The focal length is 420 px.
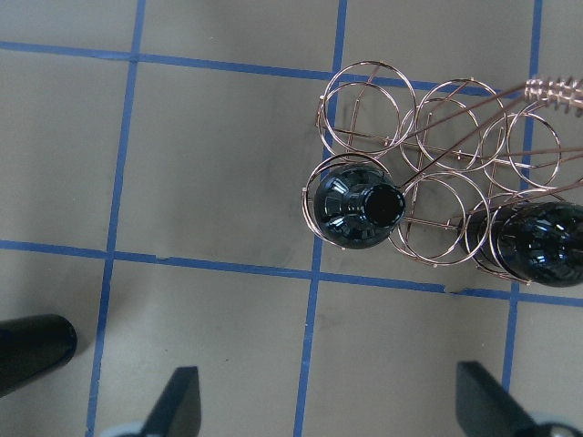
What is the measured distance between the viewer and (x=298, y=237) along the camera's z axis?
0.500 metres

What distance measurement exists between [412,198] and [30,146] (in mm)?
460

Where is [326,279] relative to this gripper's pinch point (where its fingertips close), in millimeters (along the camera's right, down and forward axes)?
(24, 16, 339)

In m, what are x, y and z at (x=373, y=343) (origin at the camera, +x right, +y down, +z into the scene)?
(0.091, 0.151, 0.497)

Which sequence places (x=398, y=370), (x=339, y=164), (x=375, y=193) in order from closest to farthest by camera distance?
(x=375, y=193) → (x=339, y=164) → (x=398, y=370)

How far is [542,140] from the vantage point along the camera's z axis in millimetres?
502

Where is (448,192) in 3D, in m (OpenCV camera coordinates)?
(0.180, -0.027, 0.500)

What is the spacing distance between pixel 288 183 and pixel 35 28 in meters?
0.360

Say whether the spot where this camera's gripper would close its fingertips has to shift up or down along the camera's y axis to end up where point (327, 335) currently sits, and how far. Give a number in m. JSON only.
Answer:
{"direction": "down", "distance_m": 0.082}

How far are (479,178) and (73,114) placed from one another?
49.1cm

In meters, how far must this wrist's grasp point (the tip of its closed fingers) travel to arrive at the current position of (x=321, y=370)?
0.359

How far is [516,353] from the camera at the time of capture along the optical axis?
0.496 meters

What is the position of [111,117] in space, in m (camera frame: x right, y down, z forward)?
(-0.222, -0.117, 0.503)

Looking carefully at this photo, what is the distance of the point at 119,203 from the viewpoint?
0.501 m

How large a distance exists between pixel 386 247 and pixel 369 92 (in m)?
0.186

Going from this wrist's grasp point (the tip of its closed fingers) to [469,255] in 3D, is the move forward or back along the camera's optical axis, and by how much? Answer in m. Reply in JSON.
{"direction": "forward", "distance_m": 0.235}

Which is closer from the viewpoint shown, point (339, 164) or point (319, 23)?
point (339, 164)

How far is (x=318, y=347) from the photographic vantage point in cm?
49.7

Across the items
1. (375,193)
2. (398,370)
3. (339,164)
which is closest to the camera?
(375,193)

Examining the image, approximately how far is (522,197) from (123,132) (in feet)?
1.577

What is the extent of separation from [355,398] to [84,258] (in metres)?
0.362

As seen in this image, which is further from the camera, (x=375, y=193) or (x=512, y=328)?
(x=512, y=328)

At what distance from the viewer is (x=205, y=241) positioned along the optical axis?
50.0 centimetres

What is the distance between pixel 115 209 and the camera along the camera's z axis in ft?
1.644

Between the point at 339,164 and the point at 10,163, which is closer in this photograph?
the point at 339,164

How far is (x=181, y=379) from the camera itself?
0.134 metres

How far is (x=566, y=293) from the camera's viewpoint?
49.6cm
